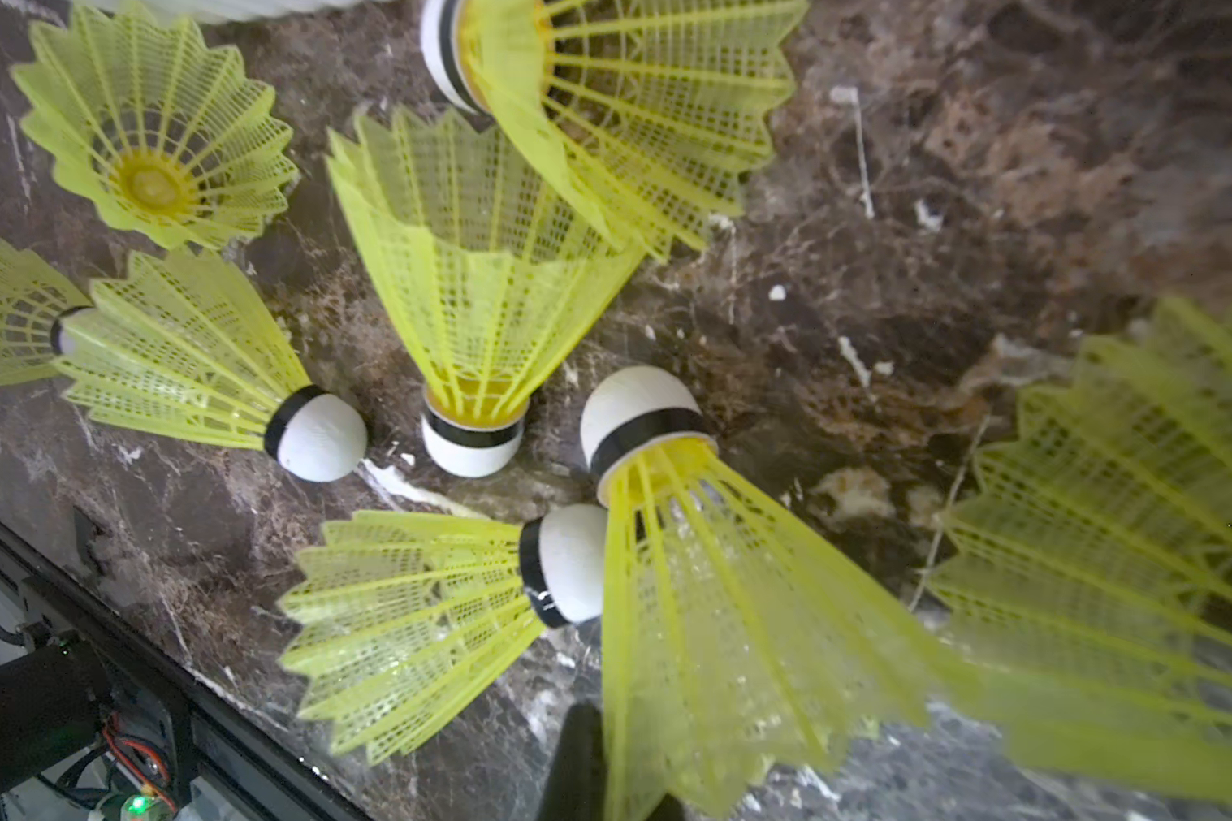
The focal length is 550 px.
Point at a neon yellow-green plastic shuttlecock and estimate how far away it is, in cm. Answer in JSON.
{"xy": [166, 139], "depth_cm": 17.8}
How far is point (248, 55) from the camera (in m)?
0.185
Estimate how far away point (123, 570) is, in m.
0.316
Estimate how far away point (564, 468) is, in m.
0.155
